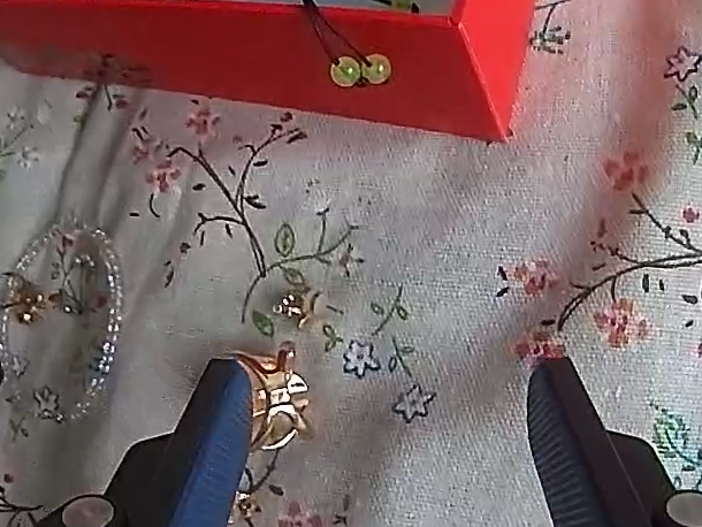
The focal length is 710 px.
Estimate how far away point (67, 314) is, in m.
0.200
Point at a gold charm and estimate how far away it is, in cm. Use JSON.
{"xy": [277, 389], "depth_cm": 16.2}
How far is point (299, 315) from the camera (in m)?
0.172
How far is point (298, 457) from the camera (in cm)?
16.0
